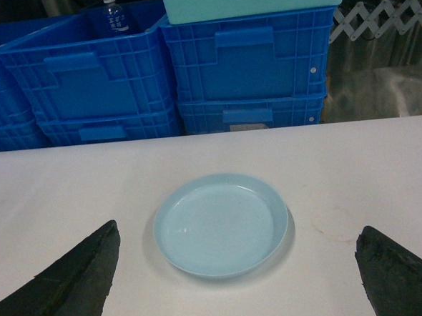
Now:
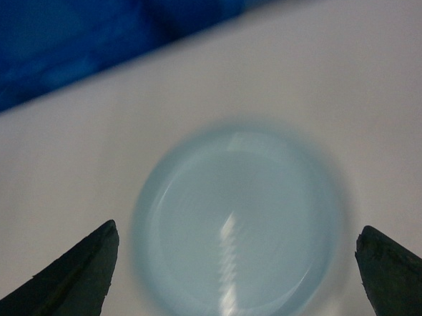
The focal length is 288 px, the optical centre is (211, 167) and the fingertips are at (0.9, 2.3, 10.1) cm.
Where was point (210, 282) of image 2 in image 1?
[205, 256]
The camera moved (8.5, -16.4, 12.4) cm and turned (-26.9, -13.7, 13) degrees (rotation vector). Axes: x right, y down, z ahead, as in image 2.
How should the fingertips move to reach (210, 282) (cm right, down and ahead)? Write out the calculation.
Same point in image 1: (205, 256)
Lens distortion: small
With the camera's turn undone = (205, 256) rotated by (26.9, 13.7, -13) degrees = (280, 110)
Shift in y = 110 - 282 = -172 px
Pixels from centre = 110 - 167 = -57 px
Depth = (focal length * move down - pixels from centre * move ahead) / shift = (288 * (-16.4) - (-57) * 12.4) / (-172) = (-4723.2 - (-706.8)) / (-172) = -4016.4 / (-172) = 23.4 cm
Right of the camera = (x - centre x) * depth / focal length = (210 - 211) * 23.4 / 288 = -0.1 cm
Down from the camera = (y - centre y) * depth / focal length = (282 - 167) * 23.4 / 288 = 9.3 cm
From the fingertips = (right, down, depth) - fingertips = (-0.1, 9.3, 23.4) - (0.9, 2.3, 10.1) = (-1.0, 7.0, 13.3) cm
Between the fingers? no
